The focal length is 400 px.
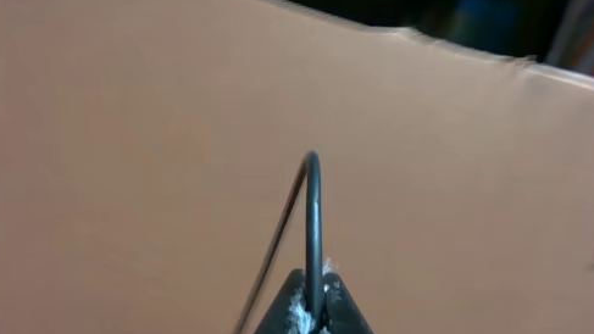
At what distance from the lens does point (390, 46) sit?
17.91 inches

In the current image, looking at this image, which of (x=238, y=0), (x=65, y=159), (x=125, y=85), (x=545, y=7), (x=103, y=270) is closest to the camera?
(x=238, y=0)

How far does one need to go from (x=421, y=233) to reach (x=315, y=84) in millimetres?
244

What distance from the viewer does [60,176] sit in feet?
1.733

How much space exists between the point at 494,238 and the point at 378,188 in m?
0.174

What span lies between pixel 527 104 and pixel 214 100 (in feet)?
1.255

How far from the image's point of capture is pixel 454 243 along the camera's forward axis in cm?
52.8

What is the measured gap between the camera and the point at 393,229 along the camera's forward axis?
20.84 inches

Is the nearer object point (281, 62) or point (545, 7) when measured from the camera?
point (281, 62)

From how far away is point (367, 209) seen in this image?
523mm

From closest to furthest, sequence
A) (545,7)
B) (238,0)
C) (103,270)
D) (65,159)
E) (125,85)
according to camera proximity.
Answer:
(238,0) → (125,85) → (65,159) → (103,270) → (545,7)

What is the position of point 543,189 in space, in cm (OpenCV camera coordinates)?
(31.9, 3.0, 49.5)

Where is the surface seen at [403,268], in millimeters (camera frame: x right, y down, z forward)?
(147, 140, 546)

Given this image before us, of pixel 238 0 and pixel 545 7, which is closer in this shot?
pixel 238 0

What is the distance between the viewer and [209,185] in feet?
1.707

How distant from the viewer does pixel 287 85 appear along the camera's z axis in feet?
1.562

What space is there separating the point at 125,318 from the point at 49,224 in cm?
16.7

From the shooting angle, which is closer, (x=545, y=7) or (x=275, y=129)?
(x=275, y=129)

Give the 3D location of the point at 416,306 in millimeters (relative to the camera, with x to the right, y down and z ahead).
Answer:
(170, 198, 562)

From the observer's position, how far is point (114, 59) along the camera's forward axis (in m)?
0.480

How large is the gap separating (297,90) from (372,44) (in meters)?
0.105

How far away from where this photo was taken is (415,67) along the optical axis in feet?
1.512

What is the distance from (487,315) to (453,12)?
207.7cm
